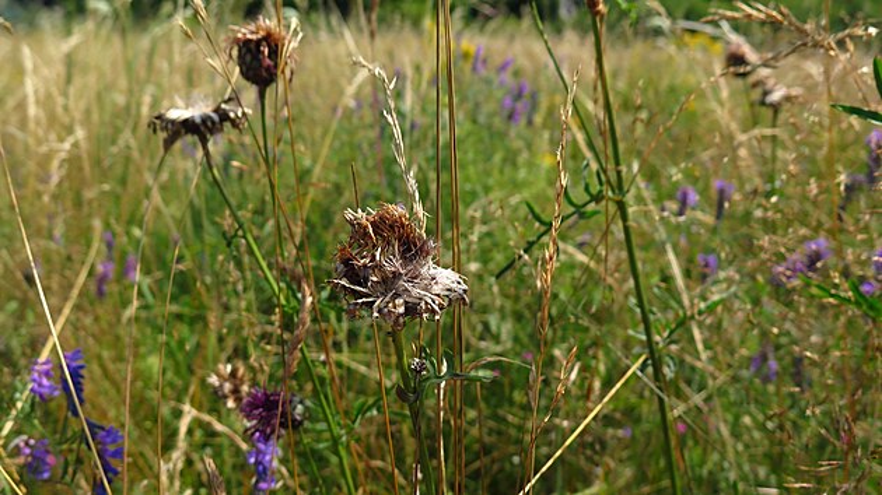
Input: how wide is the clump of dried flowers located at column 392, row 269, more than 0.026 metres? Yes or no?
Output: Yes.
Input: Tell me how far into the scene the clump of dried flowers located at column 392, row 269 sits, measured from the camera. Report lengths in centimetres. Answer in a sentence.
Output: From the lens, the clump of dried flowers located at column 392, row 269 is about 39.2 centimetres away.
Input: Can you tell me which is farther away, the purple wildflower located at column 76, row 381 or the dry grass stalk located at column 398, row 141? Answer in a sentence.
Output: Of the purple wildflower located at column 76, row 381 and the dry grass stalk located at column 398, row 141, the one sitting further away is the purple wildflower.
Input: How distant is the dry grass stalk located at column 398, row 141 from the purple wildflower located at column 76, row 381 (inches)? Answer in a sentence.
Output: The vector from the purple wildflower located at column 76, row 381 to the dry grass stalk located at column 398, row 141 has a length of 10.4 inches.
